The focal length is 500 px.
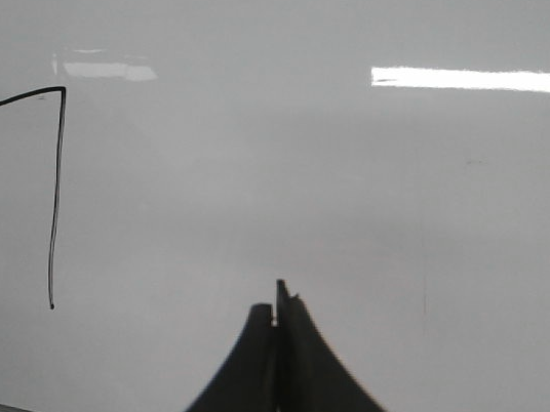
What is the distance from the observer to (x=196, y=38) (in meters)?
0.354

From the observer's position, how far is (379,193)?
0.329m

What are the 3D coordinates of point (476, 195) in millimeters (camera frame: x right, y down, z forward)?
(124, -7, 313)

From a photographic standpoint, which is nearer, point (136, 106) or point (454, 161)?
point (454, 161)

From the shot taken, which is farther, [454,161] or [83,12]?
[83,12]

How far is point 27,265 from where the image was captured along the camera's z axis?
42.3cm

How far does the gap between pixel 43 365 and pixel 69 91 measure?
0.764 feet

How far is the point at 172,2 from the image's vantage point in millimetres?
356

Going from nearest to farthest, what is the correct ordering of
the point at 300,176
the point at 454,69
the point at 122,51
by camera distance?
the point at 454,69 < the point at 300,176 < the point at 122,51

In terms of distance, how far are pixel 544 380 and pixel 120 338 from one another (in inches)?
11.87

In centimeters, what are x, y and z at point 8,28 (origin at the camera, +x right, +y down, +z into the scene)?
(-20.7, -13.8, 39.4)

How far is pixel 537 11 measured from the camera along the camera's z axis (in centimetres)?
29.6

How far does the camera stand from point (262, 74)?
1.129 feet

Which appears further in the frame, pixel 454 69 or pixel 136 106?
pixel 136 106

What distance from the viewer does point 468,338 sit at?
321 millimetres

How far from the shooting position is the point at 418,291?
0.328 meters

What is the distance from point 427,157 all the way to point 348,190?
2.11 inches

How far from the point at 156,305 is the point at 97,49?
19.8cm

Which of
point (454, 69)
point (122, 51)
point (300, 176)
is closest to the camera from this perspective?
point (454, 69)

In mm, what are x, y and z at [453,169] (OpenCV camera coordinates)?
(111, -23, 316)

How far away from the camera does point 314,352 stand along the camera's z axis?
0.292ft

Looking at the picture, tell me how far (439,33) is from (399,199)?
0.343 feet

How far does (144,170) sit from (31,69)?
4.82 inches
